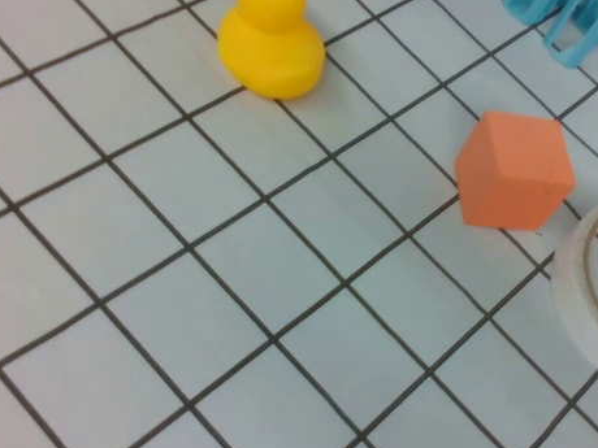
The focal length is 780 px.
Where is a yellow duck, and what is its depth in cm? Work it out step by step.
Position in the image: (271, 34)
Edges: (219, 49), (309, 19)
Apparent span = sqrt((309 - 219)^2 + (49 - 19)^2) = 95 px
Physical span: about 4.2 cm
Depth = focal length * physical span / apparent span = 780 * 4.2 / 95 = 34.5 cm
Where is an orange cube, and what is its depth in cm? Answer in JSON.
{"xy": [515, 170], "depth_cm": 32.3}
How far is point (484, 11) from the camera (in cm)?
42.6
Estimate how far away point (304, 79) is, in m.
0.345
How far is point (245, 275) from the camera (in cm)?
30.5
